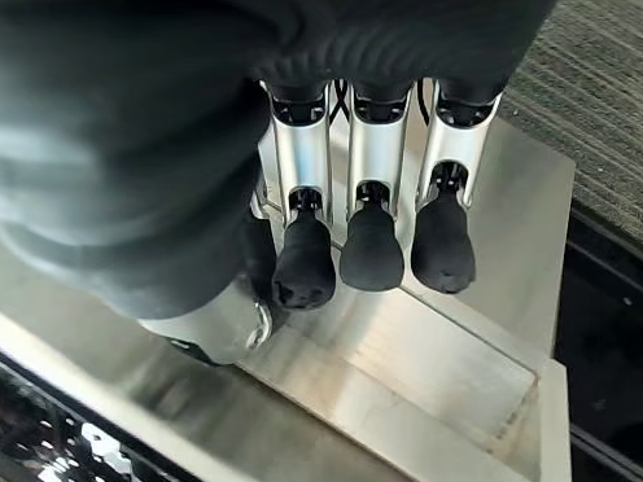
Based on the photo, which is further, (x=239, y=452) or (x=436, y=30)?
(x=239, y=452)

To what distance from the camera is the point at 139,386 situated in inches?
4.08

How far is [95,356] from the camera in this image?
105mm

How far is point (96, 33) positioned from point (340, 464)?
111mm

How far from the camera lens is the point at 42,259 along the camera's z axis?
66mm

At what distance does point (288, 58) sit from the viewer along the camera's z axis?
0.225ft

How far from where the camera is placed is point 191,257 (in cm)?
7.5

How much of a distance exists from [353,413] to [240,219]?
2.75 inches

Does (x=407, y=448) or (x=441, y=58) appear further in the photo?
(x=407, y=448)

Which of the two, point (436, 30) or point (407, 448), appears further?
point (407, 448)

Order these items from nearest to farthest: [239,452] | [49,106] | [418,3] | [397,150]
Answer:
1. [49,106]
2. [418,3]
3. [239,452]
4. [397,150]

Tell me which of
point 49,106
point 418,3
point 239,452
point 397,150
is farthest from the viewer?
point 397,150

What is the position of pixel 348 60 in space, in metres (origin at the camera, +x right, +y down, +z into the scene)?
(0.005, -0.032, 0.074)

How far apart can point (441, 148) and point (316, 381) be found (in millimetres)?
79

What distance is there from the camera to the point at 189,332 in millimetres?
93

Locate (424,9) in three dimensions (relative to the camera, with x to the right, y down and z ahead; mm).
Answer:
(16, -36, 64)

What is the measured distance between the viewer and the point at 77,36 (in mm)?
37

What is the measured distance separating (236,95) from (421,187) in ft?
0.28

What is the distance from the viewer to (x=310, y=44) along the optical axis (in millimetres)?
67

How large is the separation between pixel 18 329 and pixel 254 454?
0.07m

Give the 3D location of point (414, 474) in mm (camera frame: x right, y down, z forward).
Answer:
(25, 63, 107)

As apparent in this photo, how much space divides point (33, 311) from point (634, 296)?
750 millimetres

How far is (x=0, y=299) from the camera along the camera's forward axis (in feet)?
0.37
